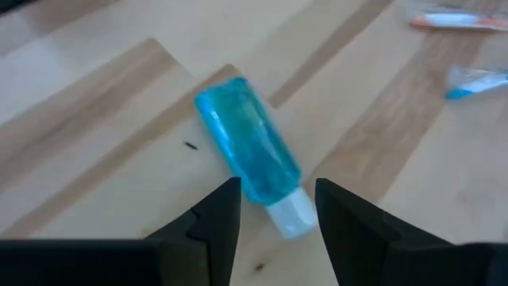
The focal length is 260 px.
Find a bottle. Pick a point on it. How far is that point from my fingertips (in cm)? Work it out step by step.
Where the fingertips would meet: pixel (278, 187), depth ≈ 10.9 cm
Bottle: pixel (252, 148), depth ≈ 13.5 cm
Ahead = object depth - fingertip depth = 13.5 - 10.9 = 2.6 cm
Right of the fingertips ≈ -1.1 cm
Down from the fingertips ≈ -1.6 cm
Distance = sqrt(ahead^2 + right^2 + down^2) = sqrt(2.6^2 + (-1.1)^2 + (-1.6)^2) = 3.2 cm
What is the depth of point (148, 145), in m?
0.14
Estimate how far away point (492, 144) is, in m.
0.21
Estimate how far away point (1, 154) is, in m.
0.12
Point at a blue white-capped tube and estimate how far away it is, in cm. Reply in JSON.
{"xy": [470, 80], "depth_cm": 21.4}
